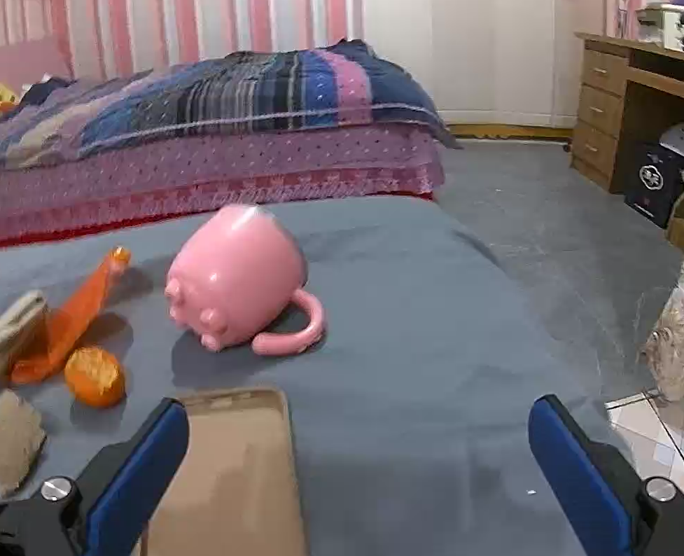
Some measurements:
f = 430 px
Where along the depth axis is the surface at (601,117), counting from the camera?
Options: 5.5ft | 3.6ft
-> 5.5ft
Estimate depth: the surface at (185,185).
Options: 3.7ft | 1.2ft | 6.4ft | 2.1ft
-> 3.7ft
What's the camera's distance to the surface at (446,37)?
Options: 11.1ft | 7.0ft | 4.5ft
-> 7.0ft
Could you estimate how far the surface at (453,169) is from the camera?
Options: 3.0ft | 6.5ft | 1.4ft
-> 6.5ft
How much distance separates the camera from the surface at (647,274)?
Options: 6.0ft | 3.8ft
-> 3.8ft
